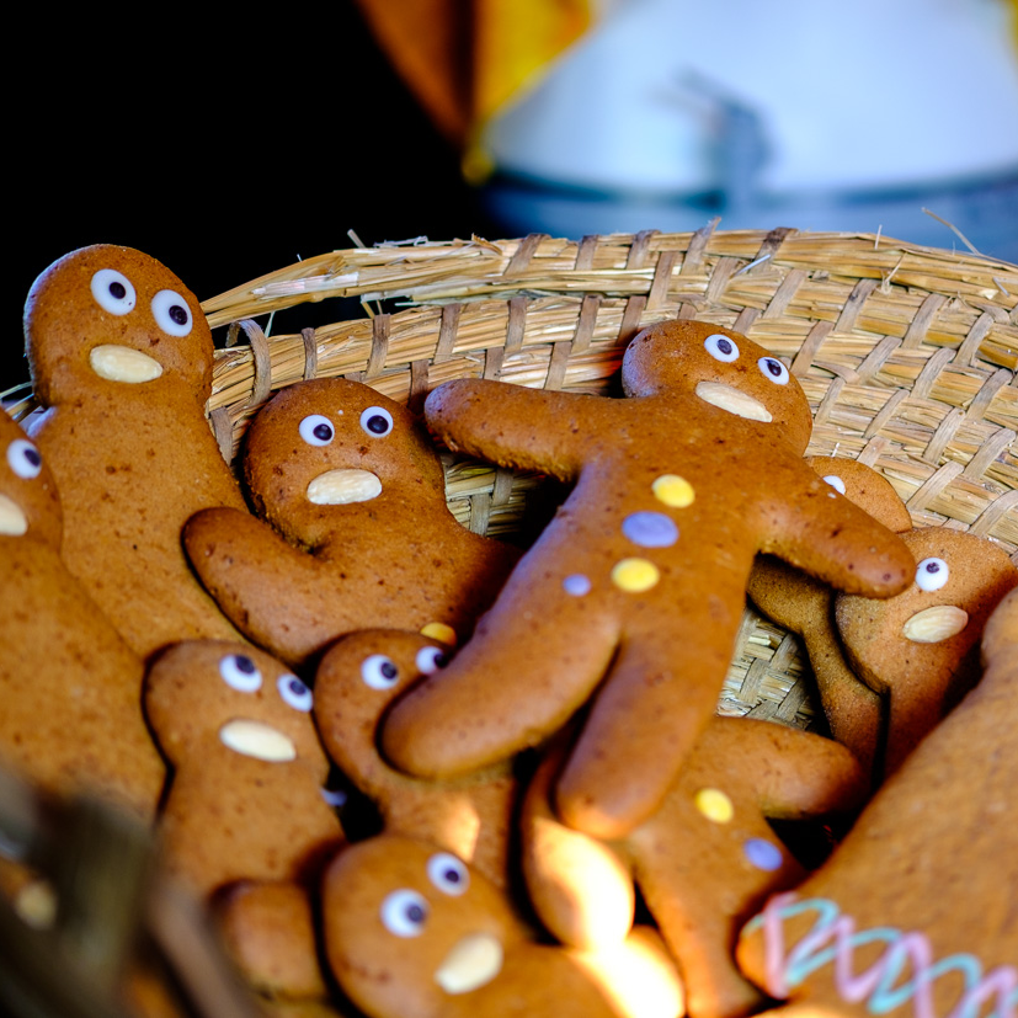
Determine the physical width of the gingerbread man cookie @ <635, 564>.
approx. 11.2 centimetres
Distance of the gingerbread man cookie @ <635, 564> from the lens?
approx. 54.5 centimetres
